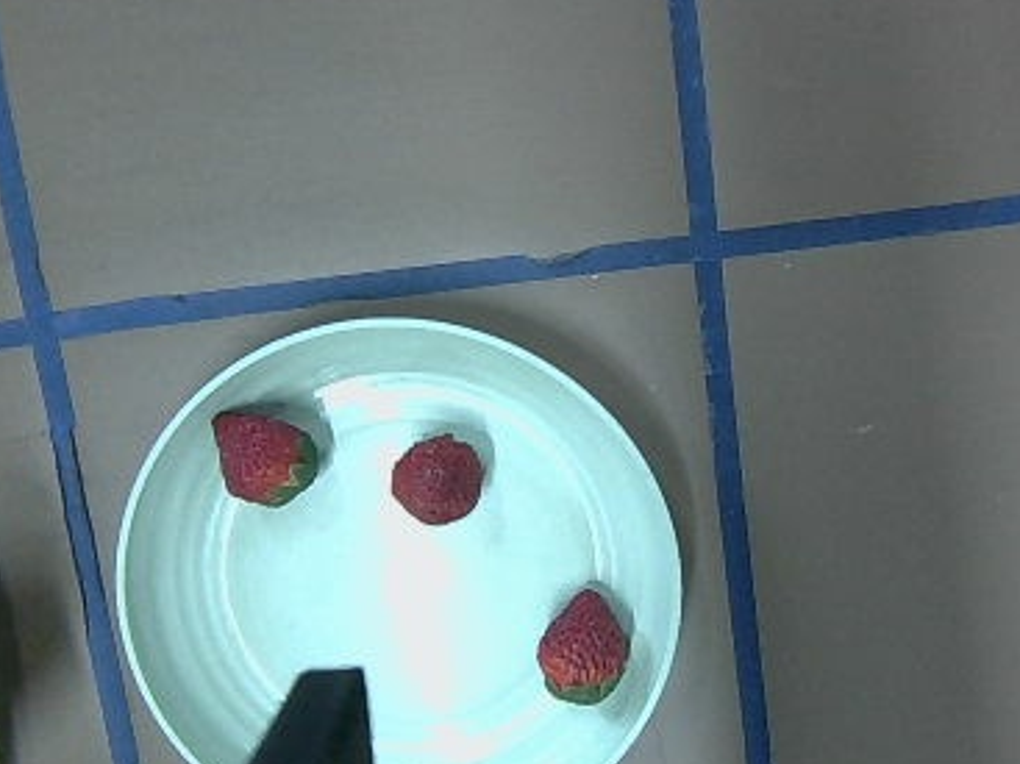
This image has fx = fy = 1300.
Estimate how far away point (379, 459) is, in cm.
46.7
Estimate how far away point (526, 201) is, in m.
0.46
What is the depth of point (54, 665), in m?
0.49
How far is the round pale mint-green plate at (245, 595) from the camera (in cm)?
45.6
